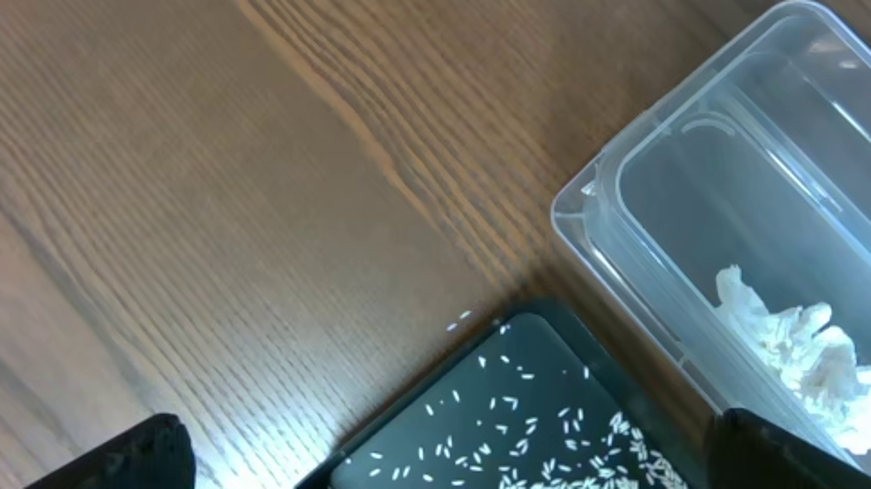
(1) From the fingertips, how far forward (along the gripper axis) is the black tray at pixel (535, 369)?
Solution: 7.7 inches
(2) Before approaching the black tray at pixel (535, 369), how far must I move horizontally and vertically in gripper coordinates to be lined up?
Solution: right 2.1 inches, then down 5.6 inches
